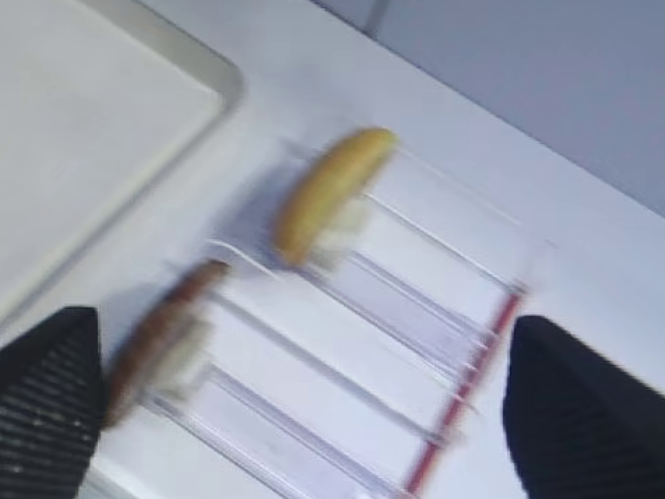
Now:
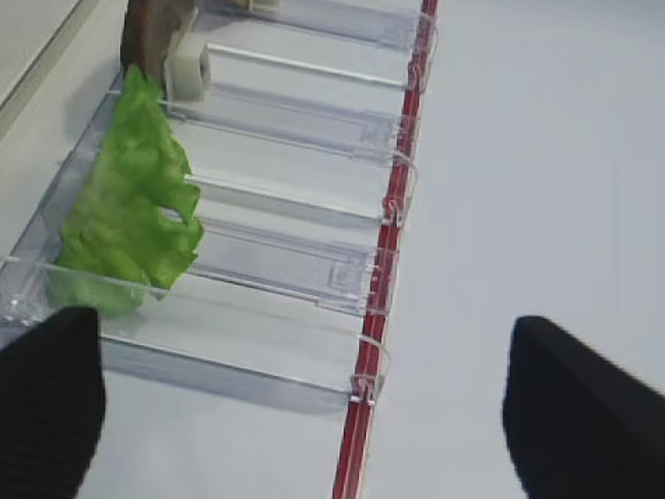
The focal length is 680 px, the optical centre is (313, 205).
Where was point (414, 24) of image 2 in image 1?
[483, 341]
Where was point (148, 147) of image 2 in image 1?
out of view
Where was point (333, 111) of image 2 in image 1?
[343, 454]
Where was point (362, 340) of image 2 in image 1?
out of view
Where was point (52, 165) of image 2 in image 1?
hidden
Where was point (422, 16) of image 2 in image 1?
[497, 331]
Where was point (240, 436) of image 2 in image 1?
out of view
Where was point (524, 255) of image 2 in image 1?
out of view
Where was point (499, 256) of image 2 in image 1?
out of view
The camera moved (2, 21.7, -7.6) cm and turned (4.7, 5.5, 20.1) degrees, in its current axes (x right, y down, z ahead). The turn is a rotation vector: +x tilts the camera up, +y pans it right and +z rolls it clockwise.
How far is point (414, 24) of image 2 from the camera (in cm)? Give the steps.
Same point in image 1: (483, 341)
Lens distortion: small
Without the rotation = (483, 341) rotated by (-4.7, -5.5, -20.1) degrees = (464, 340)
Disparity in y = 340 - 24 = 316 px
Pixels from centre = 340 - 205 = 135 px
Depth = (focal length × move down - pixels from centre × move ahead) / disparity = (680 × 21.7 - 135 × (-7.6)) / 316 = (14756 - (-1026)) / 316 = 15782 / 316 = 49.9 cm
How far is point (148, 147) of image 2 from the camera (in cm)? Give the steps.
Same point in image 1: out of view, so can't triangulate
Depth ≈ 28.9 cm
